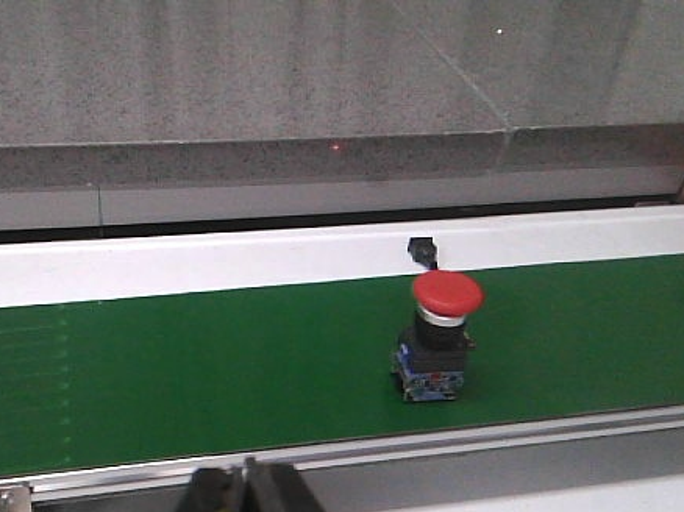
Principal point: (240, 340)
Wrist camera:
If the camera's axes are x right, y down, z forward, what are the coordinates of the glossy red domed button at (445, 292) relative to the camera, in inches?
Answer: (4.6, -1.1, 17.1)
